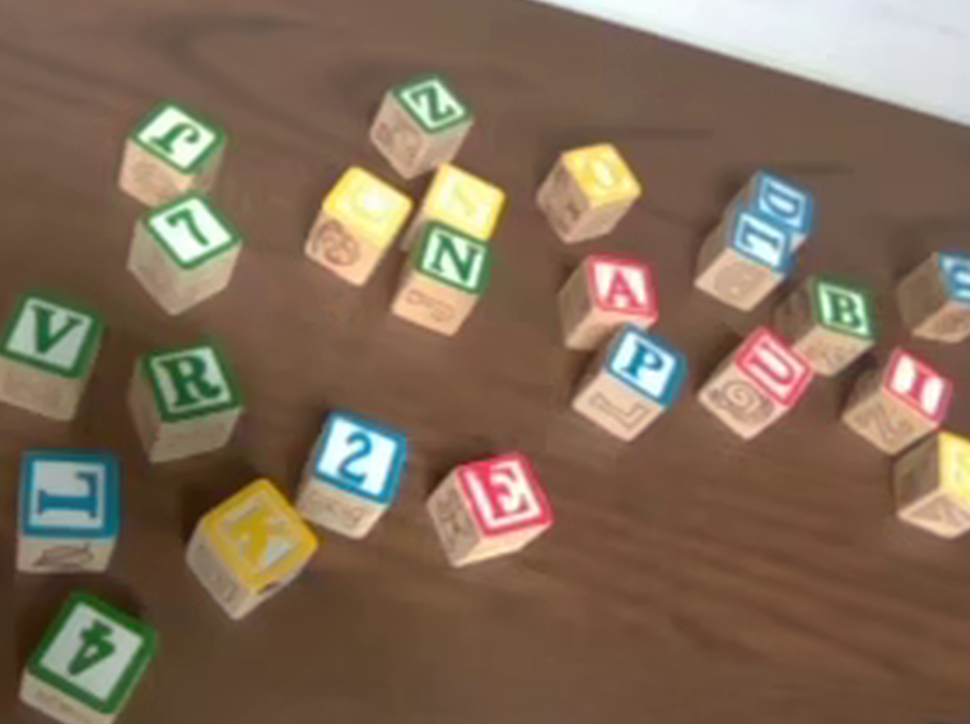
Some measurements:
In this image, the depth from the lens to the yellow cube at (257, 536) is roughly 0.37 m.
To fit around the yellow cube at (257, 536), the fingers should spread 0.04 m.
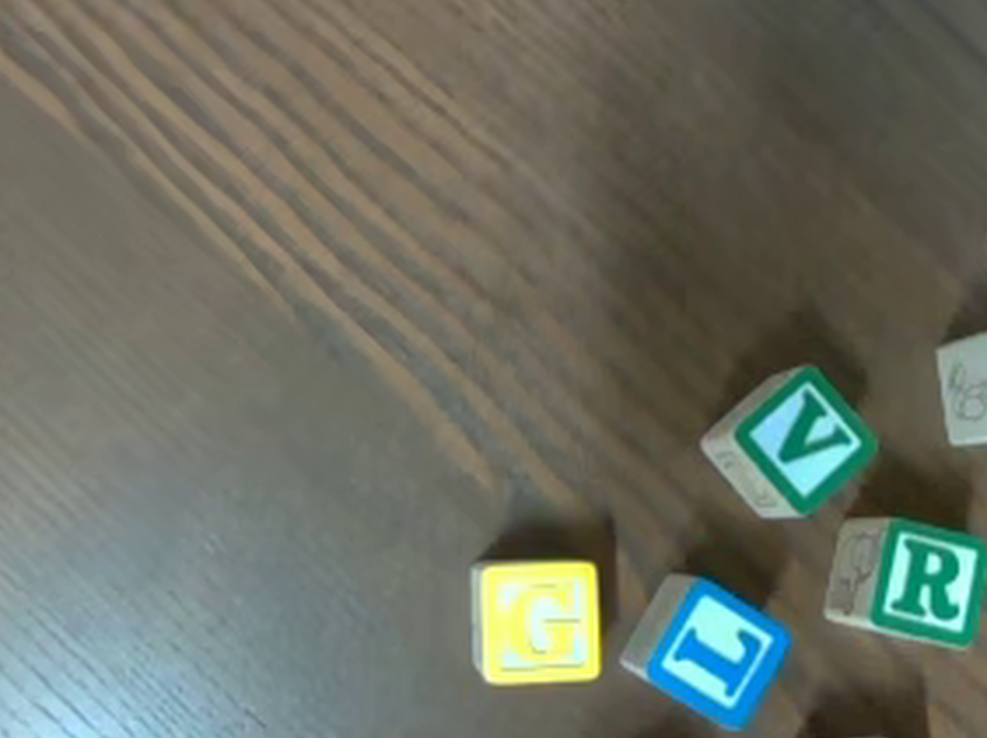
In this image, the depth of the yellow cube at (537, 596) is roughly 0.29 m.
